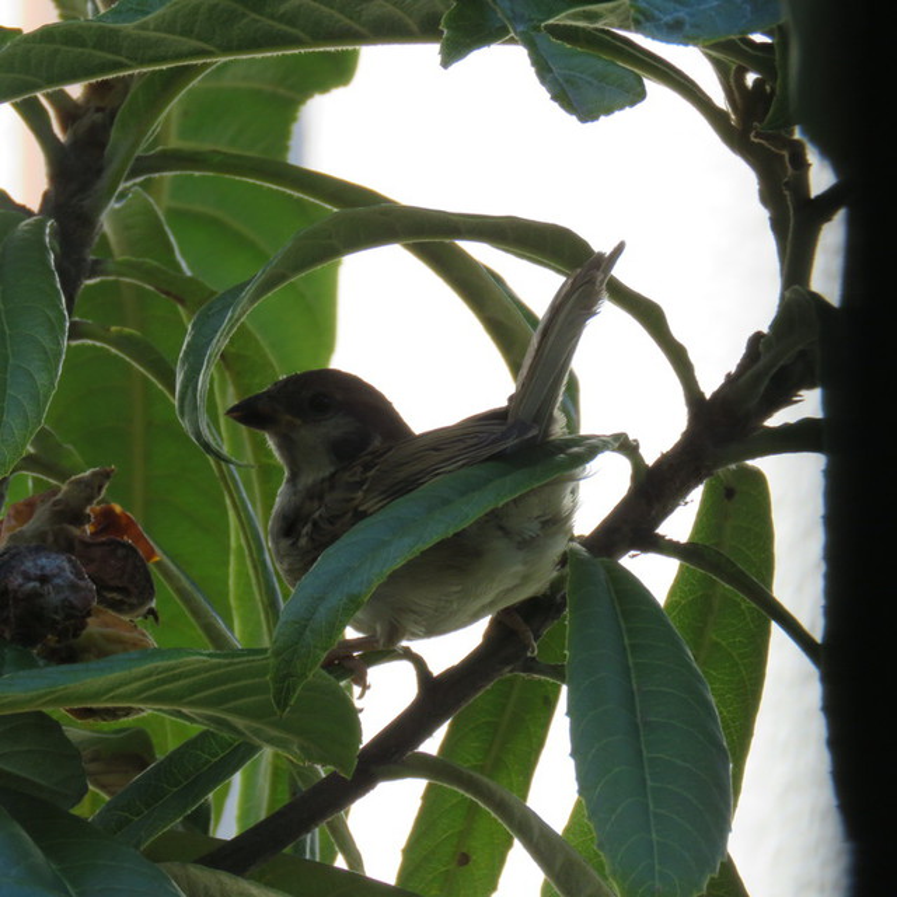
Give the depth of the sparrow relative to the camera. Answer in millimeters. about 420 mm
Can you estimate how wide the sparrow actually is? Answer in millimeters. about 60 mm
